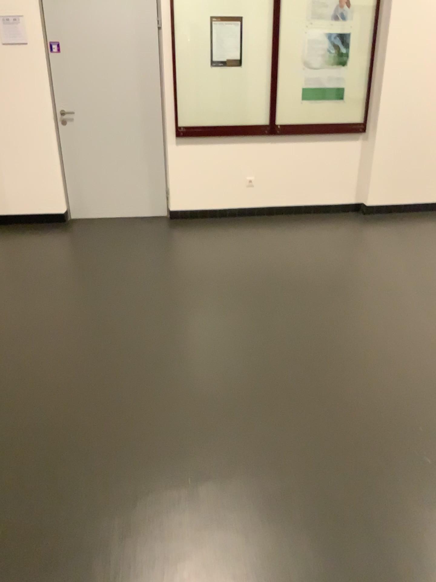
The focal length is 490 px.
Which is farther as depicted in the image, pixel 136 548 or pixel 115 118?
pixel 115 118

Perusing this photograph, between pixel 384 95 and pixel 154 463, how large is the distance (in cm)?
403

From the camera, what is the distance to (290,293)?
324 cm

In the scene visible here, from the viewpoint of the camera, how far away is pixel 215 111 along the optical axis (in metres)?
4.55

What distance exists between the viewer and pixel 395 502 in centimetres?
171

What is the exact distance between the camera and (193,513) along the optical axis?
1.66m

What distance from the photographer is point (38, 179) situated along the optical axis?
4.65 m

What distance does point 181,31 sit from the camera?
4234mm

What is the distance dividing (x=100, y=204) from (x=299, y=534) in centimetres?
396

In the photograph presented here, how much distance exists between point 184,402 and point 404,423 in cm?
96

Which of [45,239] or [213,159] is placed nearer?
[45,239]

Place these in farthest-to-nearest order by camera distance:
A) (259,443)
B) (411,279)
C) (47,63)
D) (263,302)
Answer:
(47,63) > (411,279) > (263,302) > (259,443)

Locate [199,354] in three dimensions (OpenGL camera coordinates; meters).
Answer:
(-0.09, -0.37, -2.57)

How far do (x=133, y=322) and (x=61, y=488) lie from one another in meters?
1.24

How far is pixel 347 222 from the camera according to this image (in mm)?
4641

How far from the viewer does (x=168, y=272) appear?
357 centimetres

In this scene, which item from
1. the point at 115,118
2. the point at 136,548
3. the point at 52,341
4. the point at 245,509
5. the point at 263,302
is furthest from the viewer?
the point at 115,118

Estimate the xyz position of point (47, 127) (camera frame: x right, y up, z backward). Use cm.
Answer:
(-155, 144, -445)

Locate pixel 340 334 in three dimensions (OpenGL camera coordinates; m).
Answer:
(0.70, -0.28, -2.76)

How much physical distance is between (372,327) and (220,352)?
92 cm

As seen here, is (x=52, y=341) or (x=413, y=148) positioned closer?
(x=52, y=341)

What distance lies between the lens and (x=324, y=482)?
179cm

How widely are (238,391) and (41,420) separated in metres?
0.89
